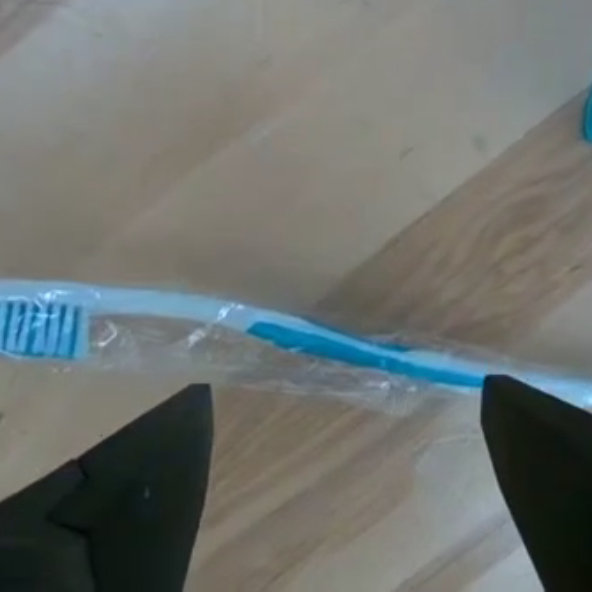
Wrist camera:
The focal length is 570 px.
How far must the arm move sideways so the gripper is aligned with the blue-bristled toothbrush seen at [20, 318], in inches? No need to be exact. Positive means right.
-3
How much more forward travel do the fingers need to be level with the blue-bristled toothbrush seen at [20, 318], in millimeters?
18
